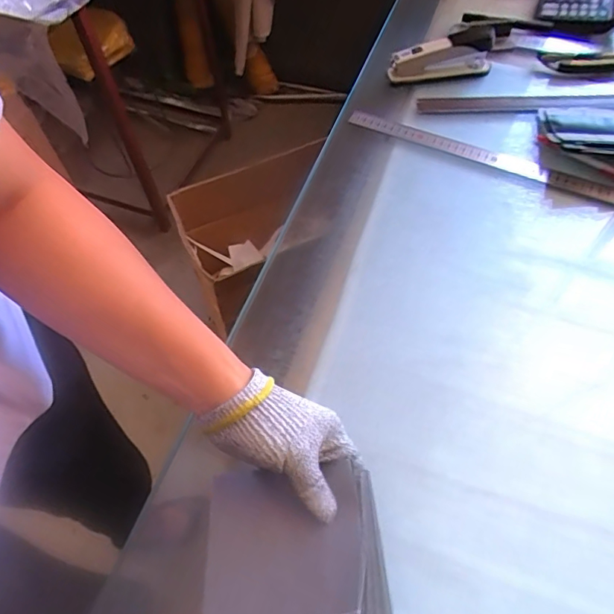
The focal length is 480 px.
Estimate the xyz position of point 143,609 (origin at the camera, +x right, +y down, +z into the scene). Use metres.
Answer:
(-0.332, 0.612, 0.966)

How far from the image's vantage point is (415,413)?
45.6 cm

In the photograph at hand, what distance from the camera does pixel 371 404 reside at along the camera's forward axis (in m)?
0.455

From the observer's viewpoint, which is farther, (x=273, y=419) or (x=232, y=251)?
(x=232, y=251)

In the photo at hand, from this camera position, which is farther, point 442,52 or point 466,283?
point 442,52

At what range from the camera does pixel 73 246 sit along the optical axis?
0.332 m

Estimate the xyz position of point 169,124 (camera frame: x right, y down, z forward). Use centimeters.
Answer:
(-55.2, -73.5, 191.5)

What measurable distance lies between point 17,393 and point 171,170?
5.621 ft

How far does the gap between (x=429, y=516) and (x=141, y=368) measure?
26.8 cm

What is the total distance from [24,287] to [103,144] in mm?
1464

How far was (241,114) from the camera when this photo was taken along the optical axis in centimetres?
189.6

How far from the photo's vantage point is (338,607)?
1.061 feet

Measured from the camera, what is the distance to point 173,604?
38.44 inches

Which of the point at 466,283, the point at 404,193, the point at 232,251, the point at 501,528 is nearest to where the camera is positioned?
the point at 501,528

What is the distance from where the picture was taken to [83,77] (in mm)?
1511

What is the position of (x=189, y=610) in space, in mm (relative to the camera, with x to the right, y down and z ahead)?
(-241, 622, 977)

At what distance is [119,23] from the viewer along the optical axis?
4.964ft

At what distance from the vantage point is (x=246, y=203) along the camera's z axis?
1200 mm

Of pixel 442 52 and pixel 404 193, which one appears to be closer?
pixel 404 193

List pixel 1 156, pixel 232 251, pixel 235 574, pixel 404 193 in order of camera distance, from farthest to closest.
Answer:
pixel 232 251 → pixel 404 193 → pixel 235 574 → pixel 1 156

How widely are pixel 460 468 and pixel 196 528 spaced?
0.844 meters

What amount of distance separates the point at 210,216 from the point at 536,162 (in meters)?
0.753

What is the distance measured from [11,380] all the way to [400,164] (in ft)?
1.631
